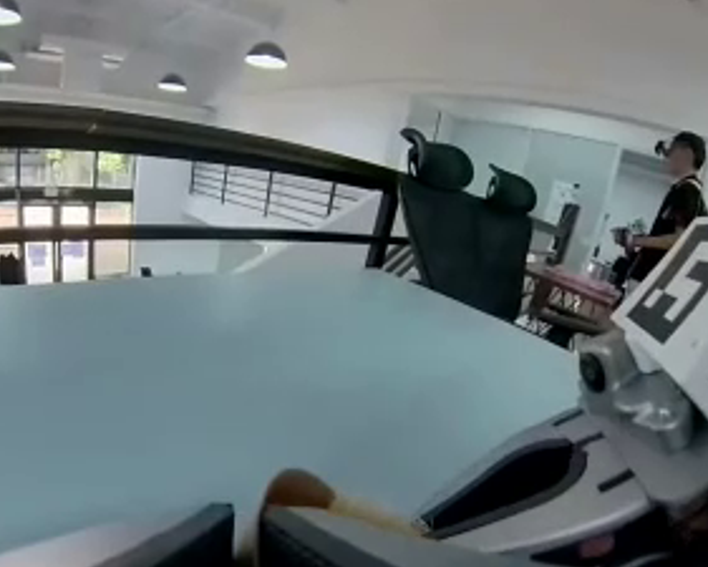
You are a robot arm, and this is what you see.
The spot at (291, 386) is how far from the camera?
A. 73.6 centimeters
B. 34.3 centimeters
B
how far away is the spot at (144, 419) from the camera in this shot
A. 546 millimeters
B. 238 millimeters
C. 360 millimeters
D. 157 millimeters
B
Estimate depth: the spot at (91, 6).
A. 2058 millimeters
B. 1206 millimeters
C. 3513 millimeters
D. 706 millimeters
C
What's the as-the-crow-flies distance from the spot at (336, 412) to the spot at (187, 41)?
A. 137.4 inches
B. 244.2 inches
B
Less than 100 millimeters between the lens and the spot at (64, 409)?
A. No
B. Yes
A
